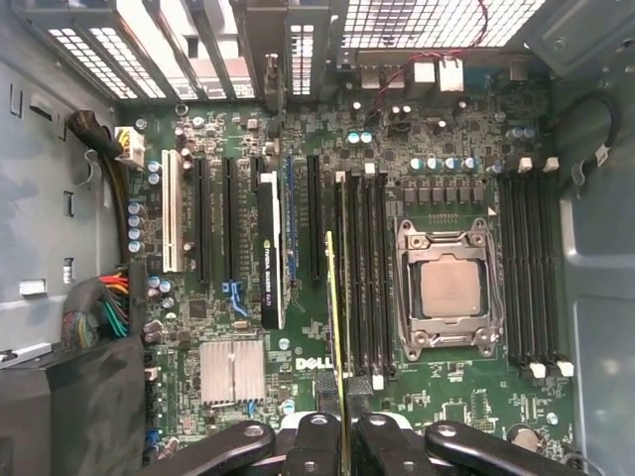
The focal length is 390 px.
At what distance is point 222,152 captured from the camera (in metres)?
0.29

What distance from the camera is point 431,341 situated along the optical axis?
0.28 meters

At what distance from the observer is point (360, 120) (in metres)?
0.29

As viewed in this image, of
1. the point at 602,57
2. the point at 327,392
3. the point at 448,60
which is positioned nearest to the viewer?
the point at 327,392

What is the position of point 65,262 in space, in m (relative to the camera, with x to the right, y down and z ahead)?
(-0.143, 0.011, 0.223)

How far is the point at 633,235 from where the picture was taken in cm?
23.8

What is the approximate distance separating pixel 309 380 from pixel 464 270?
0.14m

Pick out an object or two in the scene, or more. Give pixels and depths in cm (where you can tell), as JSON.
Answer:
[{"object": "stick", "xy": [334, 298]}, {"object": "socket", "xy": [446, 290], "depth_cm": 28.4}]

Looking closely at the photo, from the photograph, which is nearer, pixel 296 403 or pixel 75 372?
pixel 75 372

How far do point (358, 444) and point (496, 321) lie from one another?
218 mm

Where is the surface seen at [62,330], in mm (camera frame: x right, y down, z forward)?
(-138, 47, 211)

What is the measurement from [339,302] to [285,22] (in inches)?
7.08

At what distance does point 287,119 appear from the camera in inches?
11.58

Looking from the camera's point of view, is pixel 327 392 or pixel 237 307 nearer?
pixel 327 392

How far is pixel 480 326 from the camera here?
284 millimetres

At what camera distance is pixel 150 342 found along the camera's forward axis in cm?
28.0

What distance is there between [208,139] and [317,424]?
9.29 inches

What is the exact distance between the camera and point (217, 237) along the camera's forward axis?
0.29 m
